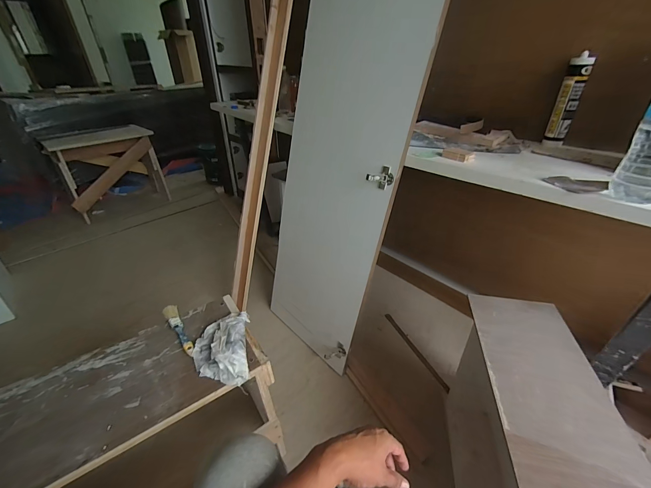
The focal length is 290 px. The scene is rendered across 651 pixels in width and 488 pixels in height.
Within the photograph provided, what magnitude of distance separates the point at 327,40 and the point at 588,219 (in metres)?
0.967

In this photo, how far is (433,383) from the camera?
0.981m

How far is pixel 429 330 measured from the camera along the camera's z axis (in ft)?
4.110

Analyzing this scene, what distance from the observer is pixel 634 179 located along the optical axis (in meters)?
0.494

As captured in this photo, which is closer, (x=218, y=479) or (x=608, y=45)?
(x=218, y=479)

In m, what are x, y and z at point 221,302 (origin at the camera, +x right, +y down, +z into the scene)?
(-0.273, 0.152, 0.764)

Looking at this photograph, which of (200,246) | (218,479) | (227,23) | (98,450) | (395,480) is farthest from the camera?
(227,23)

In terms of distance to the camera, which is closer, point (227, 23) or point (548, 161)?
point (548, 161)

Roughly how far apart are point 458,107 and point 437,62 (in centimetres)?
17.0

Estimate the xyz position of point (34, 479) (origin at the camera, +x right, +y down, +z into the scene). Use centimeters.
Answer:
(-43.5, 35.1, 43.6)

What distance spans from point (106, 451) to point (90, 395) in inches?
4.91

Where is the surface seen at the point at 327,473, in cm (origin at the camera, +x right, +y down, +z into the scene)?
(0.3, 29.6, 37.7)

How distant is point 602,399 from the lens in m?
0.528

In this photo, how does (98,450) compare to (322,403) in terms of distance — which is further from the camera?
(322,403)

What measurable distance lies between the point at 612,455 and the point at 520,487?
0.169 meters

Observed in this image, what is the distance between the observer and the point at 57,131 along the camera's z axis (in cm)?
206.5

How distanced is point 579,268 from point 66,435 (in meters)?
1.286

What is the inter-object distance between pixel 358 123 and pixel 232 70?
4.537 ft

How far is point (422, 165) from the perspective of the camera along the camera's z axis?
0.756 metres

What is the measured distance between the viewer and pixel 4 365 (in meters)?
1.113

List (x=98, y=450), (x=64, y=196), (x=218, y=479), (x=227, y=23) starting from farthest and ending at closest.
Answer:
1. (x=64, y=196)
2. (x=227, y=23)
3. (x=98, y=450)
4. (x=218, y=479)

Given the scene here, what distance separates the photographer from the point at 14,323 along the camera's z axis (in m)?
1.200

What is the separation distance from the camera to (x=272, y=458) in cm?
43.0
